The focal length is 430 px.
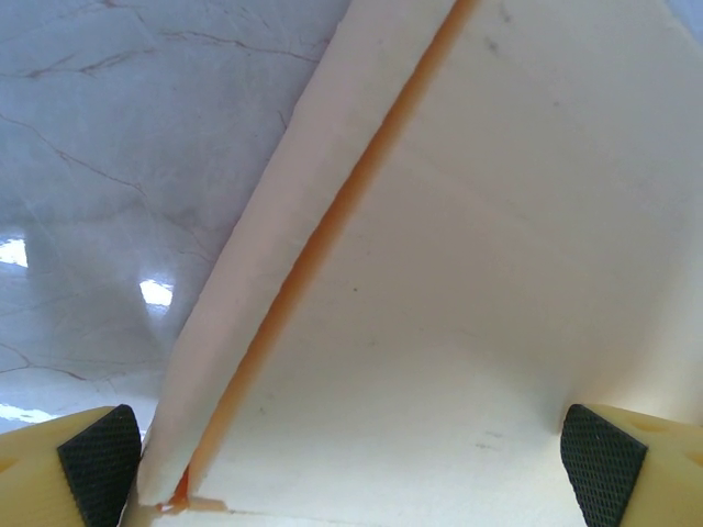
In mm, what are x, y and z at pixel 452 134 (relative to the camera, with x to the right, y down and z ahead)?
(25, -30, 100)

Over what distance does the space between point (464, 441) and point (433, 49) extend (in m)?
0.11

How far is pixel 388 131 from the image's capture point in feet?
0.31

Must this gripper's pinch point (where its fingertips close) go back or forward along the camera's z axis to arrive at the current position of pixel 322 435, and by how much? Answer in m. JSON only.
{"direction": "forward", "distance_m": 0.019}

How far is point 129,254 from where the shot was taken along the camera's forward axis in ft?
0.31

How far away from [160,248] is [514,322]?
97 millimetres

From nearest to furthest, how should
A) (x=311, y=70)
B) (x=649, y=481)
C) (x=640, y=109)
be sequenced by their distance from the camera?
(x=649, y=481), (x=311, y=70), (x=640, y=109)

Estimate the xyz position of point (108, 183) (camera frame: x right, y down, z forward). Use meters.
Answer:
(-0.048, -0.016, 0.087)

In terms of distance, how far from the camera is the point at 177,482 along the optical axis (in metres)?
0.10

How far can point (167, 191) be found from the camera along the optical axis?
91mm

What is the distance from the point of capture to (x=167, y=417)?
96 millimetres

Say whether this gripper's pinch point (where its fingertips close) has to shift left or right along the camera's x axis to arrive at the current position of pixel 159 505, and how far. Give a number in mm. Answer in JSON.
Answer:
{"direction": "left", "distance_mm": 42}

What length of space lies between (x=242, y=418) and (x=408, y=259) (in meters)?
0.06

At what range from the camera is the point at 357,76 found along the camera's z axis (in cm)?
8.6

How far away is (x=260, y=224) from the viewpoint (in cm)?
9.3

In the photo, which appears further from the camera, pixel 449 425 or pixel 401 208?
pixel 449 425

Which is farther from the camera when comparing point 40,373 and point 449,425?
point 449,425

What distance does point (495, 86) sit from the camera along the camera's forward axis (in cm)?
10.1

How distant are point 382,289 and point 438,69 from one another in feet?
0.17

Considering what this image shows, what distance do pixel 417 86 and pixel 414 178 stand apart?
2.0 centimetres

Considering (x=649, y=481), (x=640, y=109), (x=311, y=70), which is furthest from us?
(x=640, y=109)

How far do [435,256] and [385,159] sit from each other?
0.03 m

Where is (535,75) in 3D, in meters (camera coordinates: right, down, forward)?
(0.046, -0.046, 0.104)

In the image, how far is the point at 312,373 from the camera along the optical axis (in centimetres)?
10.5

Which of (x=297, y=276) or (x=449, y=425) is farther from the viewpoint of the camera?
(x=449, y=425)

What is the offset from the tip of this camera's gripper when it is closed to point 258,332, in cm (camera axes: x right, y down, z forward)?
(-2.0, -2.0, 0.3)

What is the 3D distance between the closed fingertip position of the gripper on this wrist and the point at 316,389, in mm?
17
